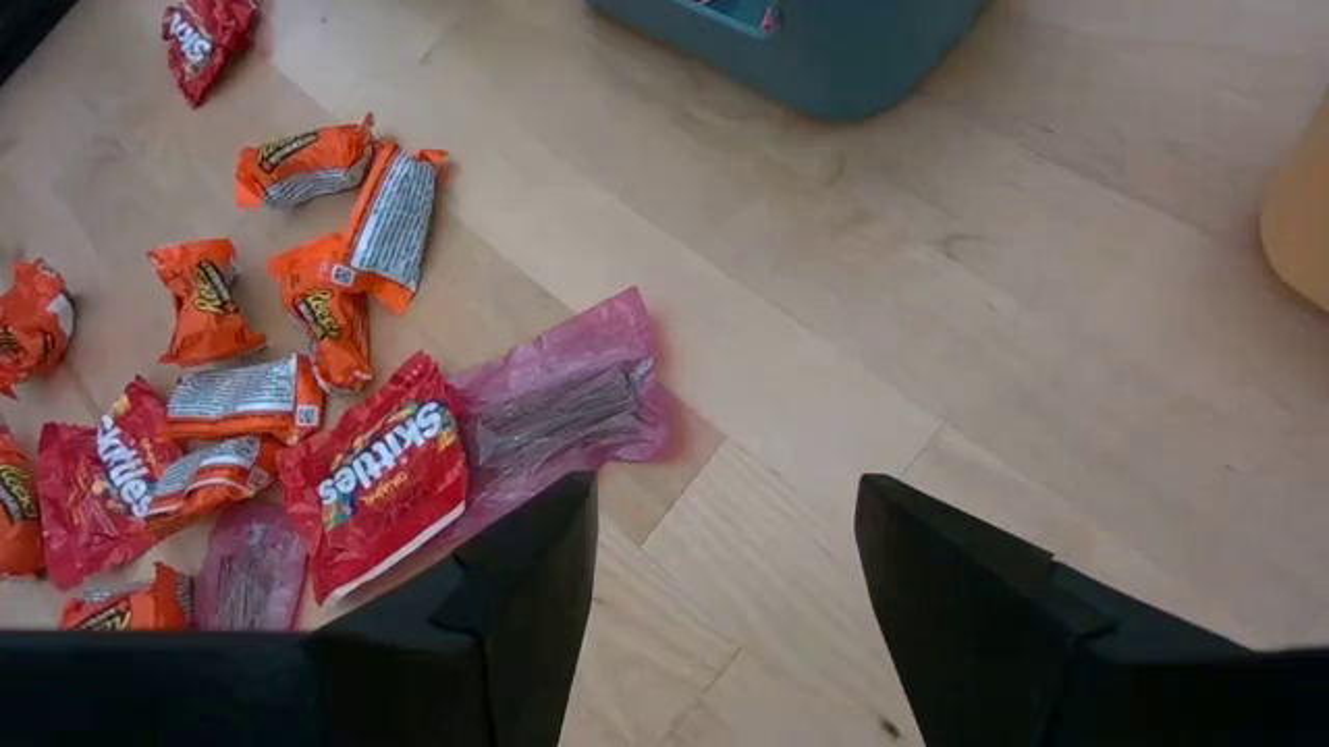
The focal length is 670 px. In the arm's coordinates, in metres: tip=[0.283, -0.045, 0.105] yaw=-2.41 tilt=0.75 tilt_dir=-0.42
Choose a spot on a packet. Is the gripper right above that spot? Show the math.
Packet: at (214, 335)
Going straight down, the gripper lands at: (829, 542)
Offset right in the image ≈ -0.255 m
Offset up in the image ≈ 0.090 m
Image right, in the arm's axes = (cos(yaw), sin(yaw)) = (cos(-2.41), sin(-2.41)) = (-0.744, -0.668)
Image up, in the arm's axes = (-sin(yaw), cos(yaw)) = (0.668, -0.744)
Move = offset right * image right + offset up * image up = -0.255 * (-0.744, -0.668) + 0.090 * (0.668, -0.744) = (0.250, 0.103) m
Target = tip + move = (0.283, -0.045) + (0.250, 0.103) = (0.533, 0.058) m
Length of the move = sqrt(0.250^2 + 0.103^2) = 0.270 m
Lined up (within 0.02 m)? 0.270 >= 0.02, so no
